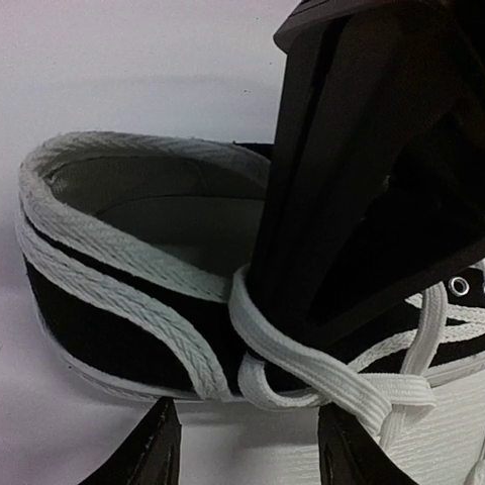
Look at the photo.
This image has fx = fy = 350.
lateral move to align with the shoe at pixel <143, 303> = 2.3 cm to the left
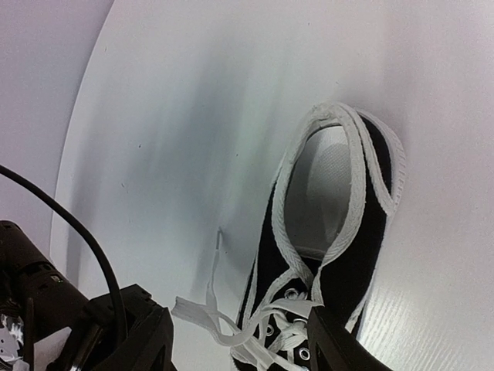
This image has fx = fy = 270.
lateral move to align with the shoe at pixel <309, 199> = 4.7 cm to the right
